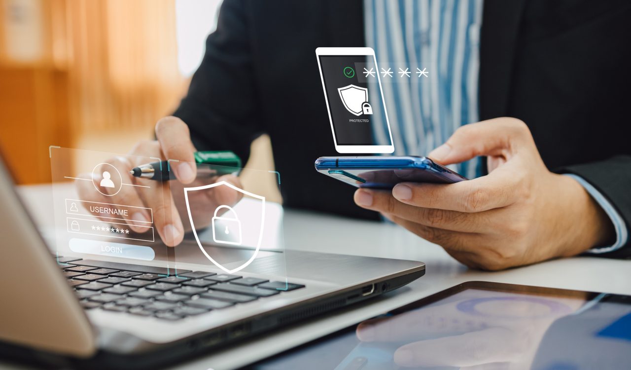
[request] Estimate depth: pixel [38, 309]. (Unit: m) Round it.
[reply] It's 0.39 m away.
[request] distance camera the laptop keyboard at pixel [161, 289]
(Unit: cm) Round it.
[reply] It's roughly 48 cm from the lens.
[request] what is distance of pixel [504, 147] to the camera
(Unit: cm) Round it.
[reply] It's roughly 67 cm from the lens.
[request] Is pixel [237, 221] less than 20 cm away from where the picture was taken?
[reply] no
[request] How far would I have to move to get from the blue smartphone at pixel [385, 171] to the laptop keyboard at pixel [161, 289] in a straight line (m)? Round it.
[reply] Close to 0.17 m.
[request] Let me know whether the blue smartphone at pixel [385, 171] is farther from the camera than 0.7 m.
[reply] no
